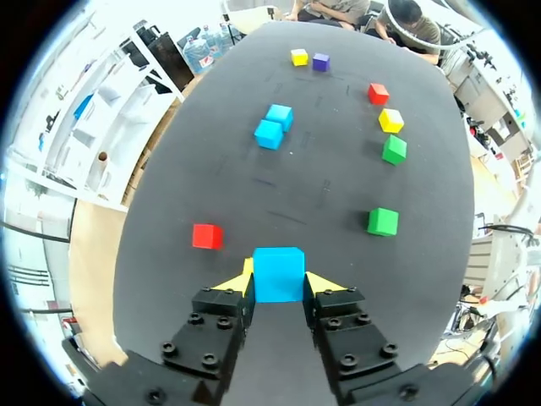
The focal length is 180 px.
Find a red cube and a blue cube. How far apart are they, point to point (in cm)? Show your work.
Red cube: pixel (207, 236), depth: about 21.4 cm
Blue cube: pixel (279, 271), depth: about 9.9 cm
Difference in the image plane: about 9.2 cm
Depth difference = 21.4 - 9.9 = 11.5 cm
Total distance = sqrt(difference in the image plane^2 + depth difference^2) = sqrt(9.2^2 + 11.5^2) = 14.7 cm
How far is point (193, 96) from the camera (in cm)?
31.7
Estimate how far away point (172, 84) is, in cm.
108.0
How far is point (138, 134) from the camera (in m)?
1.087
